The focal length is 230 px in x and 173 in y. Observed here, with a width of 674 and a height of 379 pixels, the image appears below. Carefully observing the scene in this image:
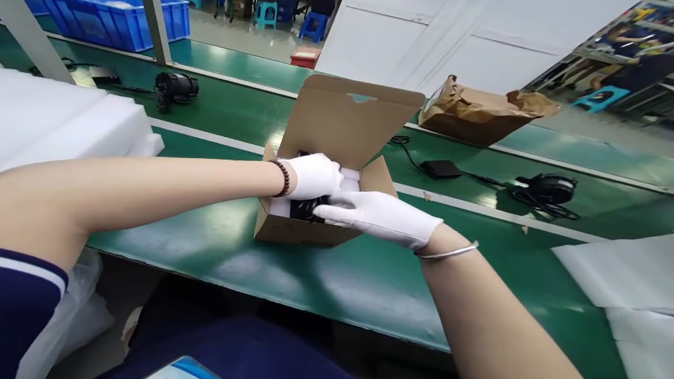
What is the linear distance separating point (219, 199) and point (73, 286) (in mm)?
605

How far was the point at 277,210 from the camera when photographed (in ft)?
1.02

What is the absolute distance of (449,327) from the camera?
27.9cm

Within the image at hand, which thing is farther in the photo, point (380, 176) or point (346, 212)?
point (380, 176)

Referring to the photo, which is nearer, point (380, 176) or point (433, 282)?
point (433, 282)

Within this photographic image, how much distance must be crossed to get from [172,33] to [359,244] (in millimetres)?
1342

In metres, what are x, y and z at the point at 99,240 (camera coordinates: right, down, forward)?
(-0.394, 0.118, 0.286)

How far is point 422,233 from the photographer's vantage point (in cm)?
25.5

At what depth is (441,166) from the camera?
2.565 feet

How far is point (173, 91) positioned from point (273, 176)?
24.19 inches

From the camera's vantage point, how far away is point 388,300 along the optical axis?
1.473ft

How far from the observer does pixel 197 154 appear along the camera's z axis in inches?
19.32

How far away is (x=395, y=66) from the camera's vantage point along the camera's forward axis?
1.70 meters

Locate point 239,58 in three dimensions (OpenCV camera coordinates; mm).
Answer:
(-1842, -3392, 4021)

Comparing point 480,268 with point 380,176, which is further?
point 380,176

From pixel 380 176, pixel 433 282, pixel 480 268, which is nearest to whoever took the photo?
pixel 480 268

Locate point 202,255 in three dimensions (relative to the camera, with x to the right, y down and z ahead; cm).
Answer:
(-23.5, 15.9, 35.7)

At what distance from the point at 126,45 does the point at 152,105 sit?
425 mm

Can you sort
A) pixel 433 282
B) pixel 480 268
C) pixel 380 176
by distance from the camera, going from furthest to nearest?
pixel 380 176 > pixel 433 282 > pixel 480 268

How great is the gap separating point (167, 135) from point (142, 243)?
1.093 feet

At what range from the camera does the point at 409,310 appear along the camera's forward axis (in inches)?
17.59

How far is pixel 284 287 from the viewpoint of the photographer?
1.285 ft

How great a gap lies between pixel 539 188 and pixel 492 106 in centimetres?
38.6
